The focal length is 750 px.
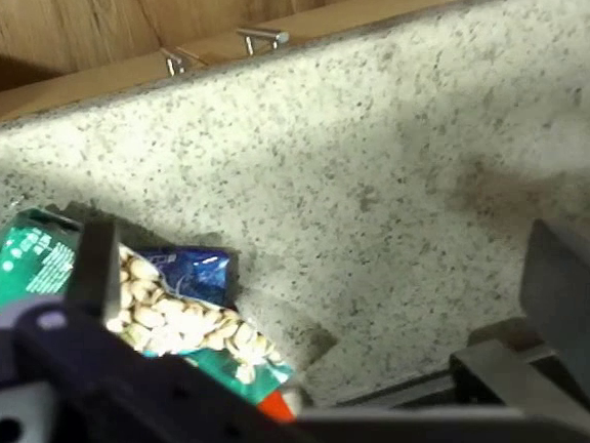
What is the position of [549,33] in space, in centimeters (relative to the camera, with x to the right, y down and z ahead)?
(17.3, -13.0, 54.2)

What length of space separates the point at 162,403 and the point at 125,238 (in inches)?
16.80

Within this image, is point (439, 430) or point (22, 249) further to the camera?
point (22, 249)

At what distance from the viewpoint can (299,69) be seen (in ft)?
1.66

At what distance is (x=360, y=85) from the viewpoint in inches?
20.42

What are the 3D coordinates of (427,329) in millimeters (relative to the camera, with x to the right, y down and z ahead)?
(95, 79, 578)

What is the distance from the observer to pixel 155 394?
0.299 ft

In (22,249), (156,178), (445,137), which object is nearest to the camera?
(22,249)

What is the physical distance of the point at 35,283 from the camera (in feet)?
1.45

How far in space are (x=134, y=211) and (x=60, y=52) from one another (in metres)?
0.86

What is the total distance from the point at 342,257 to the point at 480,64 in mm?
164

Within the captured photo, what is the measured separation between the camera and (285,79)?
50.5 centimetres

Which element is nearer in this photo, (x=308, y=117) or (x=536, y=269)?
(x=536, y=269)

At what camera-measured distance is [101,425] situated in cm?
9.4

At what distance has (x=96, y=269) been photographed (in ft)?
0.44

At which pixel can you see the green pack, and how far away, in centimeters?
(170, 317), 47.0 centimeters

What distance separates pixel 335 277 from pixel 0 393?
0.45 meters

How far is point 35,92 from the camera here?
0.99 m
